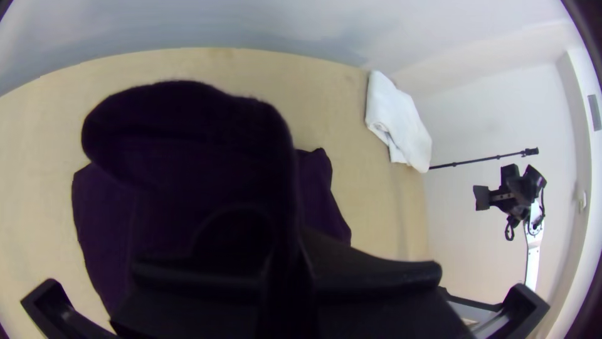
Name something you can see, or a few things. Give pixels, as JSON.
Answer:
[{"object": "raised dark cloth", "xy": [189, 151]}]

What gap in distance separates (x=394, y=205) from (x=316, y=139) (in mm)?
297

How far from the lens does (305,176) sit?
1.116 feet

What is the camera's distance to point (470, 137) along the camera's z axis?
1.275m

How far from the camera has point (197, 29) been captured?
350 mm

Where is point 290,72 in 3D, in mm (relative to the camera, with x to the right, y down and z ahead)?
(9, -185, 366)

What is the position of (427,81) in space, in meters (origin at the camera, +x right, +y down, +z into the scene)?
(0.899, -0.579, 1.062)

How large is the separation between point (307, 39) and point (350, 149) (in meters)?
0.337

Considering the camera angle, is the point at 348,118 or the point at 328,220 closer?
the point at 328,220

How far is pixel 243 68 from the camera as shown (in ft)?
1.022

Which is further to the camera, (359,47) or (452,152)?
(452,152)

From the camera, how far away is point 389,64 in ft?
2.506

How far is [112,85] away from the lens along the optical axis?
0.196 m

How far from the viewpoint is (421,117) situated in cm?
160.2

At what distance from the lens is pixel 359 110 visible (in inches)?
18.53

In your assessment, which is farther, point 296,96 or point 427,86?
point 427,86

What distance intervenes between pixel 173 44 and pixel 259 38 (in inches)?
8.28

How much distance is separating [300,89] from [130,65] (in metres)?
0.287
